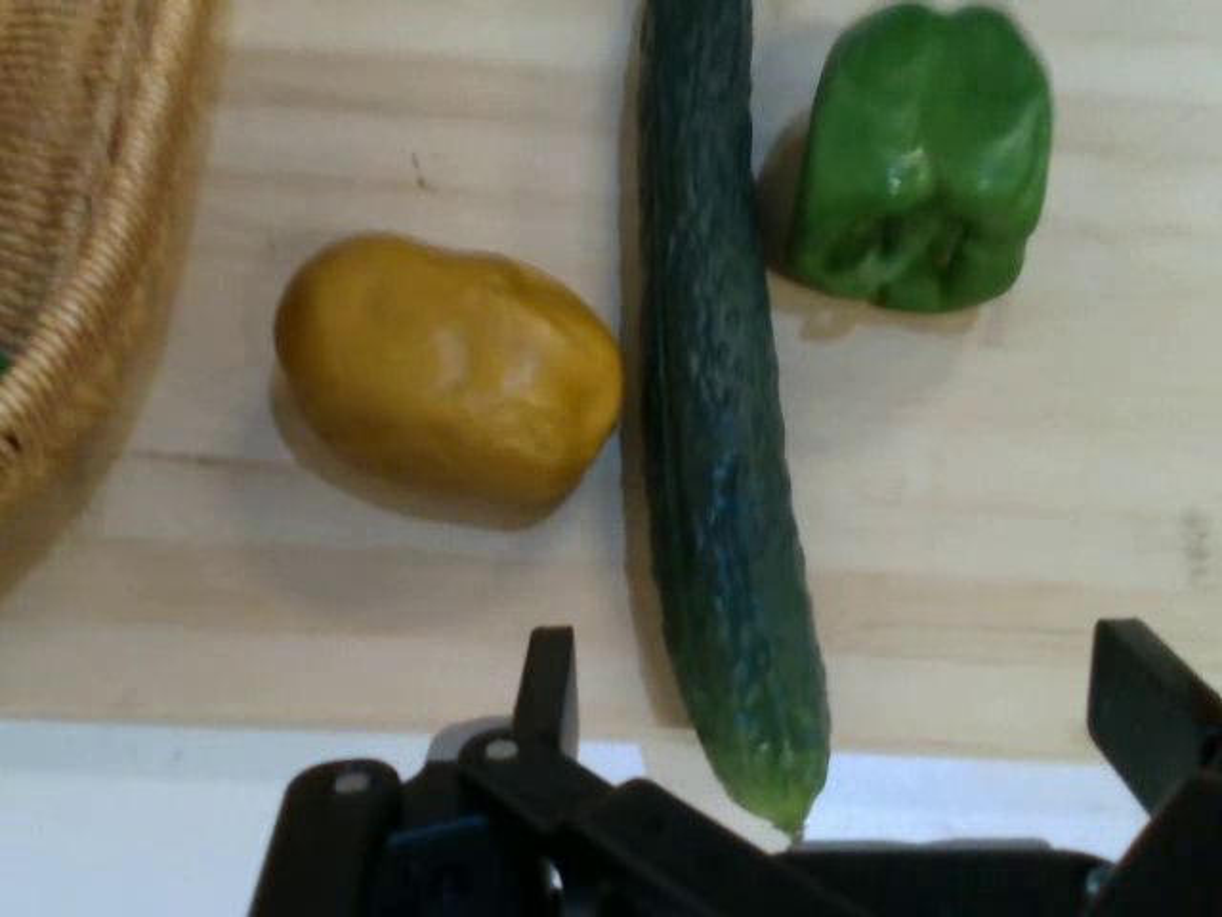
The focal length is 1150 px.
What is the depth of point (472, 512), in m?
0.321
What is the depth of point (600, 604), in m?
0.314
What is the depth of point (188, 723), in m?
0.298
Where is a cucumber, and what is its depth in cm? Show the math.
Position in the image: (728, 564)
Opposite edges: (643, 425), (779, 409)
Size in the image = √((779 − 643)² + (425 − 409)²) = 137 px
True size ≈ 3.6 cm
Depth = focal length × true size ÷ size in the image = 1150 × 3.6 ÷ 137 = 30.2 cm
